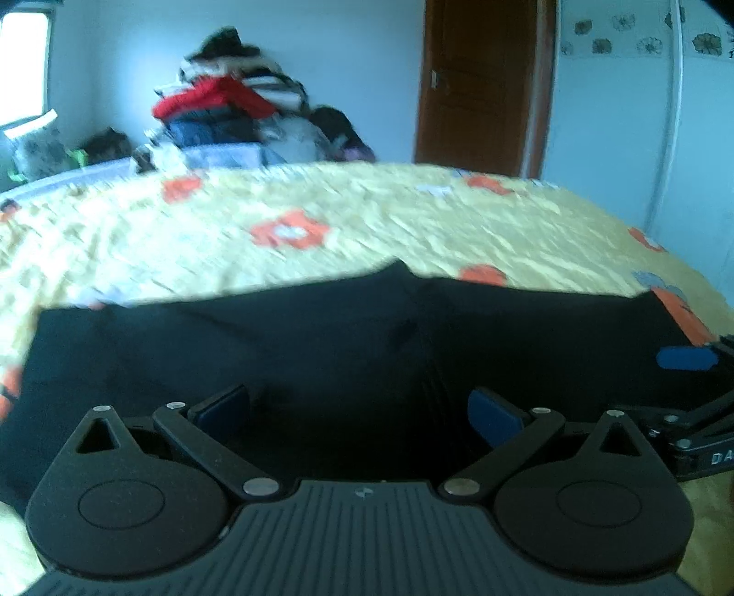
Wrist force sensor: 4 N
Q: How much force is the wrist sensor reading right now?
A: 4 N
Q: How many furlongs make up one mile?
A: There are eight furlongs in one mile.
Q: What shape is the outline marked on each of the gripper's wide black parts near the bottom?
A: Round, like a circle
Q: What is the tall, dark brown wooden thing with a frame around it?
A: It is a door.
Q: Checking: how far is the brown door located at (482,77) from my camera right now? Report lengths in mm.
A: 1977 millimetres
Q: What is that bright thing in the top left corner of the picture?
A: It is a window letting in daylight.
